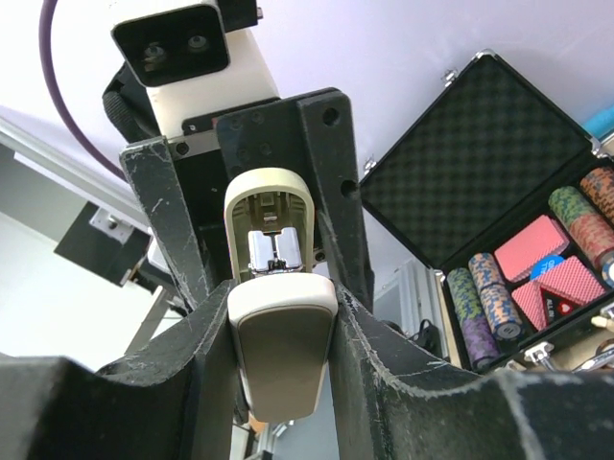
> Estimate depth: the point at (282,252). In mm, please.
127 millimeters
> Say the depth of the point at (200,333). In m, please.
0.091 meters
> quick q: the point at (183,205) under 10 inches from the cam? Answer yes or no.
Yes
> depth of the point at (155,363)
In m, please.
0.073 meters
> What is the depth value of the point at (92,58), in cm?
67.9 centimeters
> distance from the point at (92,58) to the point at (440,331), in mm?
735 millimeters
